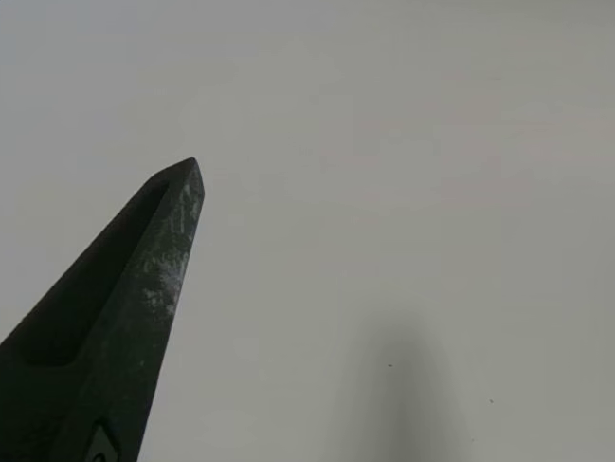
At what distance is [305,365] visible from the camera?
196mm

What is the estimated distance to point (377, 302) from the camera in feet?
0.691

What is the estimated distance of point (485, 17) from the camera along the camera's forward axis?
343mm

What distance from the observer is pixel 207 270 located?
0.729ft

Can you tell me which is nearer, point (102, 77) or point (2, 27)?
point (102, 77)

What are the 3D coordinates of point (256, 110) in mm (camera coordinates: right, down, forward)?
(-23, -56, 284)

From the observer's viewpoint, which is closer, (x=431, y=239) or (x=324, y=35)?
(x=431, y=239)

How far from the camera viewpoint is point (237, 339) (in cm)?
20.3

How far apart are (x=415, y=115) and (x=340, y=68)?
5.1cm

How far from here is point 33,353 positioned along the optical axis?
82 millimetres

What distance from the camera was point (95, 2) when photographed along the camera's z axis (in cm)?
35.4

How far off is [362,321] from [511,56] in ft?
0.616

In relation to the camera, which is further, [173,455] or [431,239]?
[431,239]

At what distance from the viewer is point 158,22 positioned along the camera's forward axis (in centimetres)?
33.9

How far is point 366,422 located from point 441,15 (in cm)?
25.1

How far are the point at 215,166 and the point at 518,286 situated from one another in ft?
0.429

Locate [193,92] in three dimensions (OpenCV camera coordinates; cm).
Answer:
(-5.3, -6.6, 29.5)

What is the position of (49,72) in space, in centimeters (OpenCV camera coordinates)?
(-12.3, -7.7, 30.7)

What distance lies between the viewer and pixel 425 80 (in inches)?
11.79

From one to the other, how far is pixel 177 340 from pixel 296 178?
3.28 inches

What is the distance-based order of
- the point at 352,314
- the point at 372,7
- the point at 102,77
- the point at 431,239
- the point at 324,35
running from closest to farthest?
the point at 352,314, the point at 431,239, the point at 102,77, the point at 324,35, the point at 372,7

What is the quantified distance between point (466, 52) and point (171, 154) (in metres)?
0.165

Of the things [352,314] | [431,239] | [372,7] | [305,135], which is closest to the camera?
[352,314]
